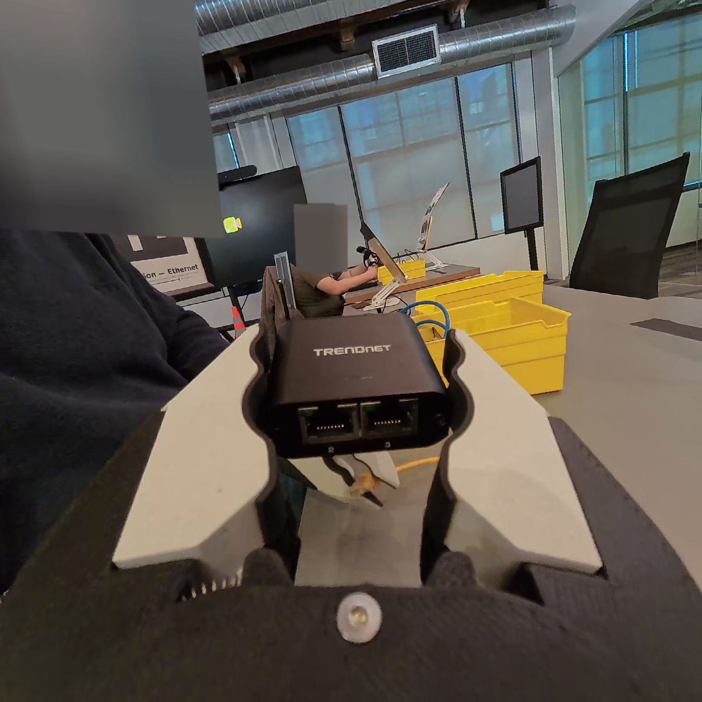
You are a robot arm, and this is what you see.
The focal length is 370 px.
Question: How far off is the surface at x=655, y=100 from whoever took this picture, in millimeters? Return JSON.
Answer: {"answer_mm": 4659}

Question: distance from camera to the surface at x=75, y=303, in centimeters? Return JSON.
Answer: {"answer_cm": 28.9}

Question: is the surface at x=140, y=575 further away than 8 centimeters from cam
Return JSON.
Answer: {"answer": false}

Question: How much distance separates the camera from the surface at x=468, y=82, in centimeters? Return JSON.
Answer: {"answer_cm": 484.6}

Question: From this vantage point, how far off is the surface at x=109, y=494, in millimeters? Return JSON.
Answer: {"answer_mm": 70}

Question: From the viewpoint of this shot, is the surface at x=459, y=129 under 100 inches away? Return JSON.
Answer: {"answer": false}

